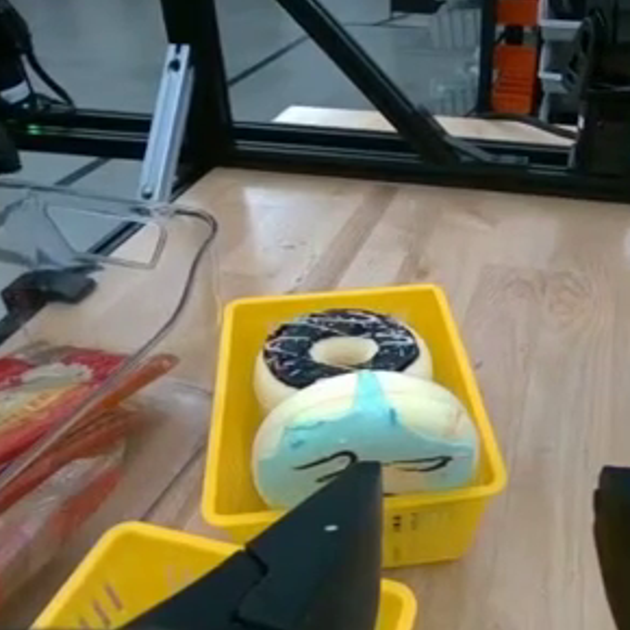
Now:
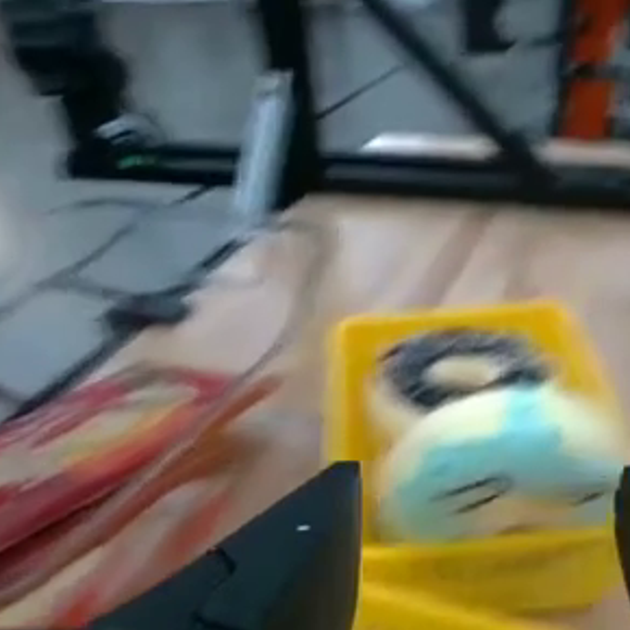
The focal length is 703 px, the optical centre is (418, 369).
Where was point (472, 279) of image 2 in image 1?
[371, 255]
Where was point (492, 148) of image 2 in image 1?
[397, 125]
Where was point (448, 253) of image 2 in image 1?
[350, 229]
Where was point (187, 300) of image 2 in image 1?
[87, 278]
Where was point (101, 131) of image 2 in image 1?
[4, 96]
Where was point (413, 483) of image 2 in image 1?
[276, 455]
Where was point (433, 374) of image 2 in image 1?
[315, 353]
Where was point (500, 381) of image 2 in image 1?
[379, 358]
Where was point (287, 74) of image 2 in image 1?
[187, 48]
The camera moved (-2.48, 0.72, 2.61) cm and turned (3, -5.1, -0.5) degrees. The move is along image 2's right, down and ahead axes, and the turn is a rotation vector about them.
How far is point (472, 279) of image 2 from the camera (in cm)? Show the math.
Same point in image 1: (371, 255)
Lens distortion: small
Without the rotation = (371, 255) rotated by (-3, 5.1, 0.5) degrees = (435, 293)
Shift in x = 435 − 472 = -37 px
Pixels from centre = 435 − 418 = 17 px
Depth = (focal length × move right − pixels from centre × move ahead) ÷ shift = (703 × (-2.48) − 17 × 2.61) ÷ (-37) = (-1743.44 − 44.37) ÷ (-37) = -1787.81 ÷ (-37) = 48.3 cm
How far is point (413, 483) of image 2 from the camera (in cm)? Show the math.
Same point in image 1: (276, 455)
Lens distortion: small
Without the rotation = (276, 455) rotated by (-3, 5.1, 0.5) degrees = (338, 490)
Shift in x = 338 − 413 = -75 px
Pixels from centre = 338 − 418 = -80 px
Depth = (focal length × move right − pixels from centre × move ahead) ÷ shift = (703 × (-2.48) − (-80) × 2.61) ÷ (-75) = (-1743.44 − (-208.8)) ÷ (-75) = -1534.64 ÷ (-75) = 20.5 cm
